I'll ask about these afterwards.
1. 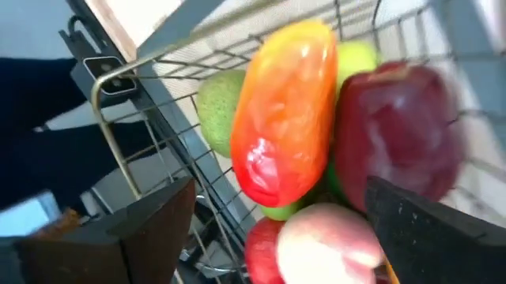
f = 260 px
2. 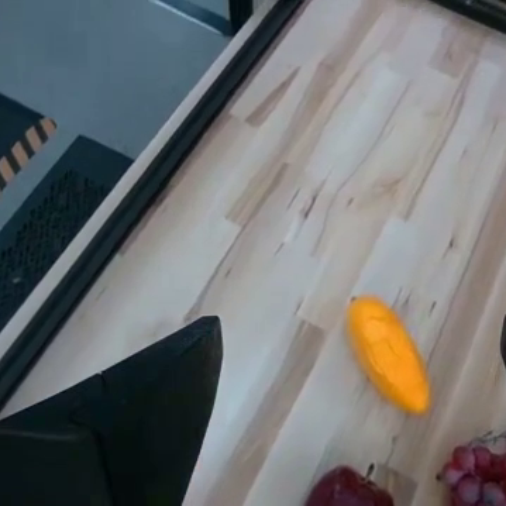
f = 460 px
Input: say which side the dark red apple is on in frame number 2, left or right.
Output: right
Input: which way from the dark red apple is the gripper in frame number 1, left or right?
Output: left
